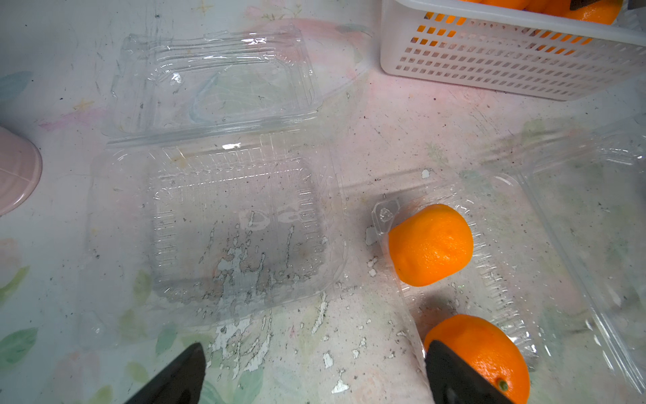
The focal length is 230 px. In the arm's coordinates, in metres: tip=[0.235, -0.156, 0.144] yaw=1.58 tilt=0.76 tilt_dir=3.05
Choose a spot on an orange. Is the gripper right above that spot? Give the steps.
Orange: pixel (476, 340)
Spot straight below the gripper: (302, 310)
Gap right in the picture ≈ 0.139 m
Gap up in the picture ≈ -0.018 m
Picture right, in the arm's axes = (cos(yaw), sin(yaw)) = (cos(1.58), sin(1.58)) = (-0.009, 1.000)
Picture up, in the arm's axes = (-sin(yaw), cos(yaw)) = (-1.000, -0.009)
Move = gap right × picture right + gap up × picture up = 0.139 × (-0.009, 1.000) + (-0.018) × (-1.000, -0.009) = (0.017, 0.139) m
Target = tip + move = (0.235, -0.156) + (0.017, 0.139) = (0.252, -0.017) m
Distance to move = √(0.017² + 0.139²) = 0.140 m
Lined up (within 0.02 m)? 0.140 ≥ 0.02, so no
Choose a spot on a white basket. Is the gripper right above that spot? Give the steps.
White basket: pixel (447, 41)
Spot straight below the gripper: (302, 310)
Gap right in the picture ≈ 0.148 m
Gap up in the picture ≈ 0.256 m
Picture right, in the arm's axes = (cos(yaw), sin(yaw)) = (cos(1.58), sin(1.58)) = (-0.009, 1.000)
Picture up, in the arm's axes = (-sin(yaw), cos(yaw)) = (-1.000, -0.009)
Move = gap right × picture right + gap up × picture up = 0.148 × (-0.009, 1.000) + 0.256 × (-1.000, -0.009) = (-0.257, 0.146) m
Target = tip + move = (0.235, -0.156) + (-0.257, 0.146) = (-0.022, -0.010) m
Distance to move = √((-0.257)² + 0.146²) = 0.296 m
Lined up (within 0.02 m)? 0.296 ≥ 0.02, so no
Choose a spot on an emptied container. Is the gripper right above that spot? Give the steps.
Emptied container: pixel (216, 233)
Spot straight below the gripper: (302, 310)
Gap right in the picture ≈ -0.091 m
Gap up in the picture ≈ 0.072 m
Picture right, in the arm's axes = (cos(yaw), sin(yaw)) = (cos(1.58), sin(1.58)) = (-0.009, 1.000)
Picture up, in the arm's axes = (-sin(yaw), cos(yaw)) = (-1.000, -0.009)
Move = gap right × picture right + gap up × picture up = -0.091 × (-0.009, 1.000) + 0.072 × (-1.000, -0.009) = (-0.071, -0.092) m
Target = tip + move = (0.235, -0.156) + (-0.071, -0.092) = (0.164, -0.248) m
Distance to move = √((-0.071)² + (-0.092)²) = 0.116 m
Lined up (within 0.02 m)? 0.116 ≥ 0.02, so no
